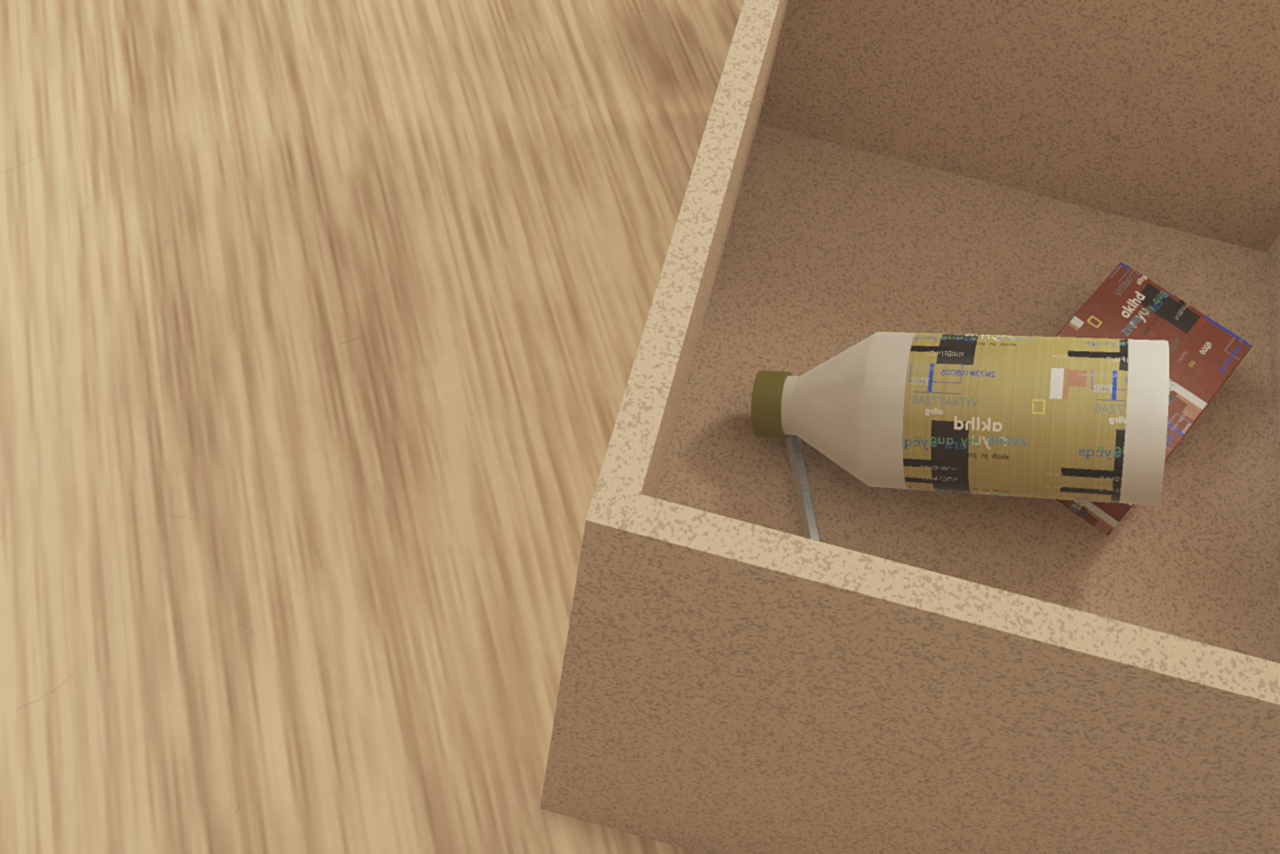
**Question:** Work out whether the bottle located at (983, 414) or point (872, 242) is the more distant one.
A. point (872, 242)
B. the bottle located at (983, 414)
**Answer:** A.

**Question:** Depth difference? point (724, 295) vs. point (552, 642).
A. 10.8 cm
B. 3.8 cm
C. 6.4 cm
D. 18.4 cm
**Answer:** A.

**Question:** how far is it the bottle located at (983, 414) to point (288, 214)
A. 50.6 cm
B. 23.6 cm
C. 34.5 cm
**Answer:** C.

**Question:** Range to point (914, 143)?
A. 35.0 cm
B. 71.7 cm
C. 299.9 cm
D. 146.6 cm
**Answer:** B.

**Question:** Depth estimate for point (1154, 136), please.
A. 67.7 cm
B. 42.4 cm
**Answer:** A.

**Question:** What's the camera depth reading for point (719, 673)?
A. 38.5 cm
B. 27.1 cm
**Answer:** A.

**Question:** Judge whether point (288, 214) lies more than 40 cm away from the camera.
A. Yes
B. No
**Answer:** A.

